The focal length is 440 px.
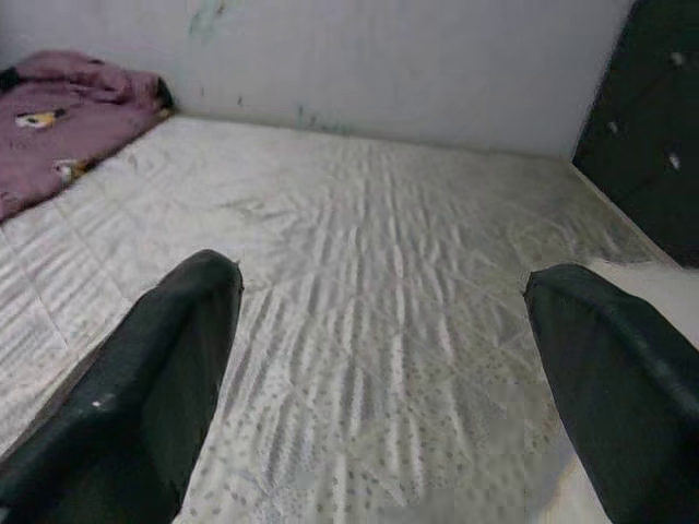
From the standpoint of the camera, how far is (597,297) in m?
0.08

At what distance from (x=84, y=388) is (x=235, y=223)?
2.695 feet

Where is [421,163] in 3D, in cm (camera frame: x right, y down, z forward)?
(19.5, -26.1, 120.2)

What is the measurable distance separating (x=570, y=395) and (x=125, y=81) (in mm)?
1423

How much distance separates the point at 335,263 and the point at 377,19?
2.558 ft

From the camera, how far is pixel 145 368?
0.06m

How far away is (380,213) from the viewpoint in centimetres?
94.1

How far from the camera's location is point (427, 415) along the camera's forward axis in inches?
20.89

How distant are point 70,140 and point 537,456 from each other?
1.13m

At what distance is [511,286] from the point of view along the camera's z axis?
77.1 cm

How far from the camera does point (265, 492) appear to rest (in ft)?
1.43

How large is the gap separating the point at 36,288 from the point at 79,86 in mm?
858

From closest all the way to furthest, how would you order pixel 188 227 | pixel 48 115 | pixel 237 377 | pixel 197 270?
1. pixel 197 270
2. pixel 237 377
3. pixel 188 227
4. pixel 48 115

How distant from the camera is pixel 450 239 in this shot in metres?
0.88

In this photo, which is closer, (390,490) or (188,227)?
(390,490)

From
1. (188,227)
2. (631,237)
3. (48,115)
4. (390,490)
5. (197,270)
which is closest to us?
(197,270)

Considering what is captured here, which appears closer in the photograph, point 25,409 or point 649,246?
point 25,409

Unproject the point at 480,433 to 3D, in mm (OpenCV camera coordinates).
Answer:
(152, 202, 517)

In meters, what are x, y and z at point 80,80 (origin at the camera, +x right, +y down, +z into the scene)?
(-0.751, -0.505, 1.245)

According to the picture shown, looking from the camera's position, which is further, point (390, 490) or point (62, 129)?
point (62, 129)

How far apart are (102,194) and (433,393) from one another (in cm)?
74.9

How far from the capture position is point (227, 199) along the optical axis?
92.9 centimetres

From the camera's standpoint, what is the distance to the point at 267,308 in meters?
0.66
